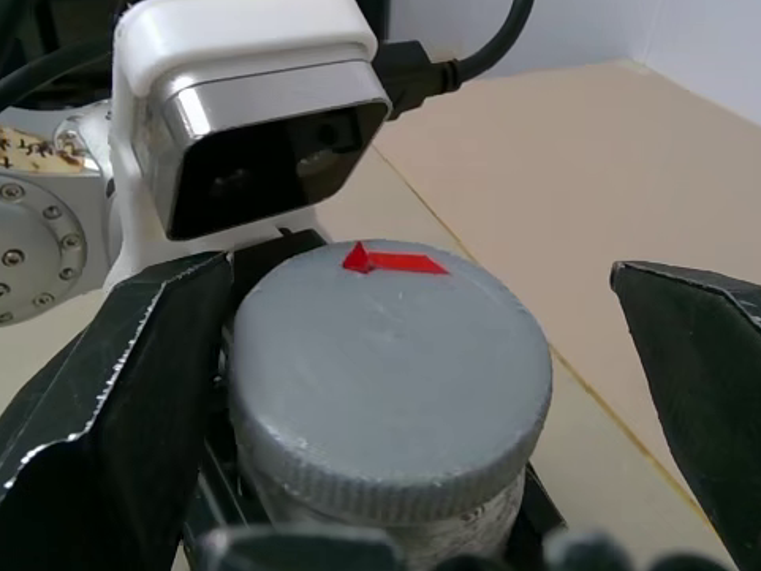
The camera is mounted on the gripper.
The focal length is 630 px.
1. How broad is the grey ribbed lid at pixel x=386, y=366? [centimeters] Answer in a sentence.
To fit around the grey ribbed lid at pixel x=386, y=366, the fingers should spread 4.4 cm.
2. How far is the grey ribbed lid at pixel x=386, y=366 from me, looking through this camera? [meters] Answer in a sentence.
From the viewpoint of this photo, the grey ribbed lid at pixel x=386, y=366 is 0.080 m away.
